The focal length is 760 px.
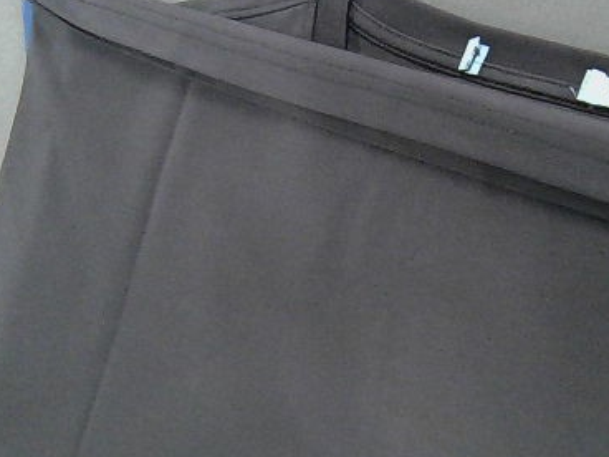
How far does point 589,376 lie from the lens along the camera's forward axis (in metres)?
0.286

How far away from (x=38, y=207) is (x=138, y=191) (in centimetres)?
6.2

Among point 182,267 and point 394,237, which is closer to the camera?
point 394,237

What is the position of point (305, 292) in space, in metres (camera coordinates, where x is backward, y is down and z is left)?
(-0.336, 0.028, 0.000)

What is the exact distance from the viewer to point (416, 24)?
326mm

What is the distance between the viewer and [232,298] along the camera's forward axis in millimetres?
350

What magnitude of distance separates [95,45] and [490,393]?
0.256 m

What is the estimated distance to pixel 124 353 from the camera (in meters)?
0.372

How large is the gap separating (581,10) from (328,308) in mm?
159

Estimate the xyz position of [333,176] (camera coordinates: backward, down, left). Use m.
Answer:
(-0.334, -0.023, -0.013)

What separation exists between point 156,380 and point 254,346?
54mm

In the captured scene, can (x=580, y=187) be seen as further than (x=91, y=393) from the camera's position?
No

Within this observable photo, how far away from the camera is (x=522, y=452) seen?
29.4cm

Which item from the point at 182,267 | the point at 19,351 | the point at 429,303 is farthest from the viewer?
the point at 19,351

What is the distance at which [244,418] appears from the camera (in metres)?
0.343

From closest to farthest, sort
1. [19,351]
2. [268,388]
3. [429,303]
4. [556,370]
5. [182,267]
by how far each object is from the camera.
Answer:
[556,370], [429,303], [268,388], [182,267], [19,351]

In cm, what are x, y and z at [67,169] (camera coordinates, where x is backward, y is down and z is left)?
(-39.4, -3.0, 12.0)

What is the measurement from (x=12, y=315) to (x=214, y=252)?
12.4 centimetres

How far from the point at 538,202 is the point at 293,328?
0.117 meters

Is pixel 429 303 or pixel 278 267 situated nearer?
pixel 429 303

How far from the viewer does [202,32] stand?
36.4 centimetres

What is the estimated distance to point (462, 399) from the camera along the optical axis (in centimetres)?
30.5

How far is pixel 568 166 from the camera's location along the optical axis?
0.966 feet
